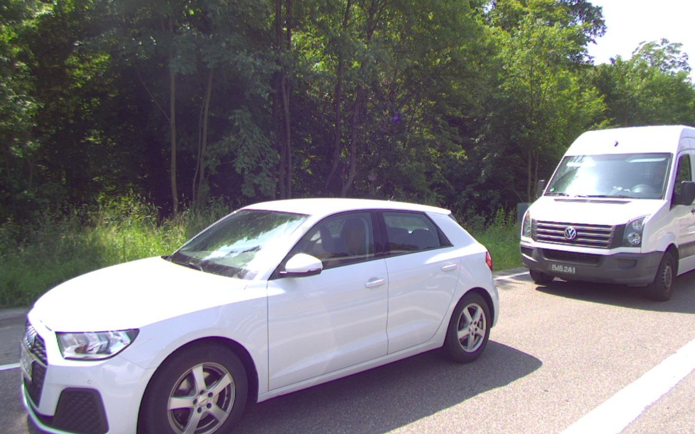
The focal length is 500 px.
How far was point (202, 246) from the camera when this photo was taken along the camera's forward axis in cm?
441

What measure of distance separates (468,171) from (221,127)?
1628 centimetres

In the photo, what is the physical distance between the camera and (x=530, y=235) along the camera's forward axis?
26.3ft

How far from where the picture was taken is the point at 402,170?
18030 millimetres

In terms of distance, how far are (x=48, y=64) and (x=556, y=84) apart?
78.7ft

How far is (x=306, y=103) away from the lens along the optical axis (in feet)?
68.7

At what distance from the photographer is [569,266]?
7.44m

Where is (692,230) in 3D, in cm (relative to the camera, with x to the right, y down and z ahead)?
(523, 18, 795)

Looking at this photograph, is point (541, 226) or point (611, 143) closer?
point (541, 226)

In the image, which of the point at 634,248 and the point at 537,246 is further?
the point at 537,246

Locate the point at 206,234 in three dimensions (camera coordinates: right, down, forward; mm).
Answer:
(-1204, 144, 4257)

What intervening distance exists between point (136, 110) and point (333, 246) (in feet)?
48.6

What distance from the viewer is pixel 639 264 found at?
6.90 m

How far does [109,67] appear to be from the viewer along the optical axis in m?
13.5

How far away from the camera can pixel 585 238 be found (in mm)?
7370

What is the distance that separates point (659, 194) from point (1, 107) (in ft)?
43.6

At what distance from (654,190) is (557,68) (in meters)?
21.5

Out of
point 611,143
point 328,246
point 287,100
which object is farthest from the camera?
point 287,100

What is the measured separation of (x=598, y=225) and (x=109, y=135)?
45.0 ft

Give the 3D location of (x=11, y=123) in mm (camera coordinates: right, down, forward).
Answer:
(-7532, -2018, 10853)

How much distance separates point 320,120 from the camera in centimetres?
2306

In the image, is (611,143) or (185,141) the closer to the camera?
(611,143)

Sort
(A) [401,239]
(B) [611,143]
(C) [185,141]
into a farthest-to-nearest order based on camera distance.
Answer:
(C) [185,141] → (B) [611,143] → (A) [401,239]
